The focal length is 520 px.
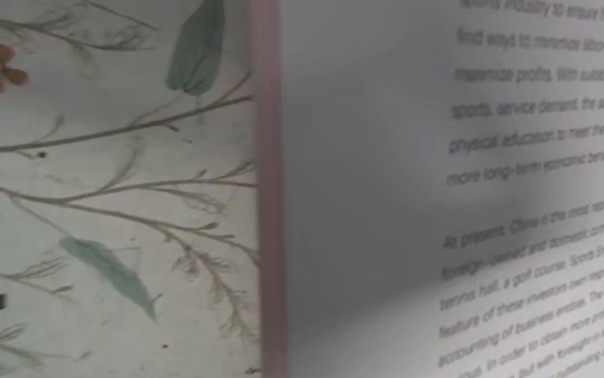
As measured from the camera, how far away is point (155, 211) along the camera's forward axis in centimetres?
18.4

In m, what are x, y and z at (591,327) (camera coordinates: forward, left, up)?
(0.143, -0.088, -0.040)

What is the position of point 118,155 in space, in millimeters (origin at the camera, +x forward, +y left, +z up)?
(181, 51, 9)

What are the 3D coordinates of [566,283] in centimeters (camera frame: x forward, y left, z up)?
(13.9, -7.7, -2.6)

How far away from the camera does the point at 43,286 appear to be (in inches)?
7.43

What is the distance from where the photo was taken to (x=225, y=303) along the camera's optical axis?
19.1cm

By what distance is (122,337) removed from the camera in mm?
192

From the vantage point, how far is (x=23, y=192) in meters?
0.183

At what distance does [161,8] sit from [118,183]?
0.051m

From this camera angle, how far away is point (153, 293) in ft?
0.623

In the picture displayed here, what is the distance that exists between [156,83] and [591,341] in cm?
15.2

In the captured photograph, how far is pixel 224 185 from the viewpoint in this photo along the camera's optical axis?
18.3 centimetres

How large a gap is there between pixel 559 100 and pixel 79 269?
15.2 cm

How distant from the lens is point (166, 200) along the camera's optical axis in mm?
184

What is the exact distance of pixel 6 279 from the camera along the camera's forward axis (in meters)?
0.188
